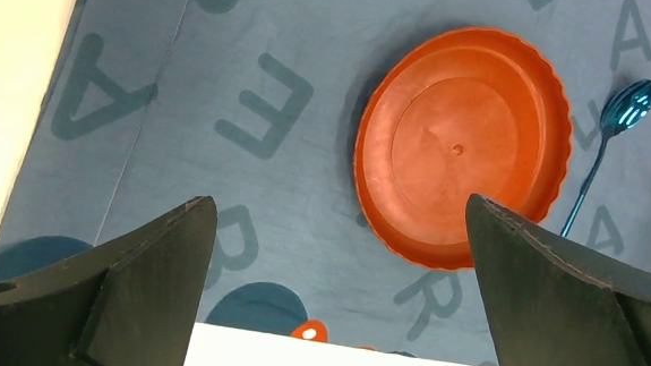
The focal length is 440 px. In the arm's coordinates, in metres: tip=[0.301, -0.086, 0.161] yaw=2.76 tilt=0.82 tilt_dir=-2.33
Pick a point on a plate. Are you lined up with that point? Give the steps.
Plate: at (468, 118)
Spot straight below the gripper: (259, 155)
Offset right in the image ≈ 0.153 m
Offset up in the image ≈ 0.021 m
Image right, in the arm's axes = (cos(yaw), sin(yaw)) = (cos(2.76), sin(2.76)) = (-0.928, 0.372)
Image up, in the arm's axes = (-sin(yaw), cos(yaw)) = (-0.372, -0.928)
Move = offset right · image right + offset up · image up = 0.153 · (-0.928, 0.372) + 0.021 · (-0.372, -0.928) = (-0.150, 0.037) m
Goal = tip + move = (0.301, -0.086) + (-0.150, 0.037) = (0.151, -0.049) m
Distance to move = √((-0.150)² + 0.037²) = 0.154 m
Lined up (within 0.02 m)? 0.154 ≥ 0.02, so no
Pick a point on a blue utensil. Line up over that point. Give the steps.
Blue utensil: at (631, 104)
Spot straight below the gripper: (259, 155)
Offset right in the image ≈ 0.303 m
Offset up in the image ≈ 0.029 m
Image right, in the arm's axes = (cos(yaw), sin(yaw)) = (cos(2.76), sin(2.76)) = (-0.928, 0.372)
Image up, in the arm's axes = (-sin(yaw), cos(yaw)) = (-0.372, -0.928)
Move = offset right · image right + offset up · image up = 0.303 · (-0.928, 0.372) + 0.029 · (-0.372, -0.928) = (-0.292, 0.086) m
Goal = tip + move = (0.301, -0.086) + (-0.292, 0.086) = (0.009, 0.000) m
Distance to move = √((-0.292)² + 0.086²) = 0.304 m
Lined up to begin with (within 0.02 m)? 0.304 ≥ 0.02, so no
